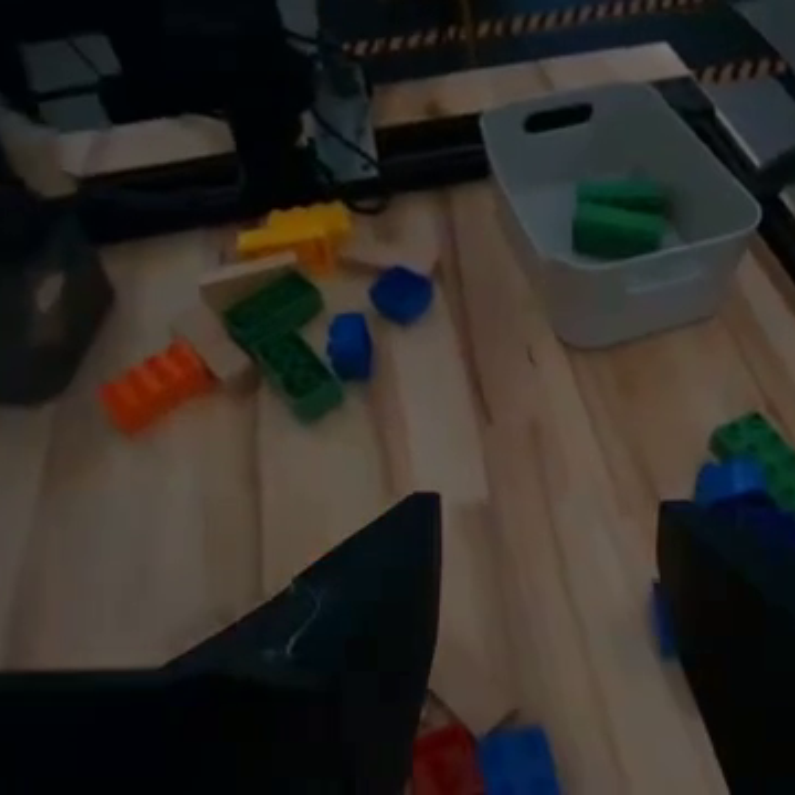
### After rotating the photo 90 degrees counterclockwise, is the small blue brick at (727, 482) higher or lower than the small blue block at (403, 290)?
higher

### To bring the small blue block at (403, 290) and the gripper together by moving only the gripper, which way should it go in the camera view: right or left?
left

### Turned upside down by a half turn, would the image show the small blue brick at (727, 482) in its right half?
no

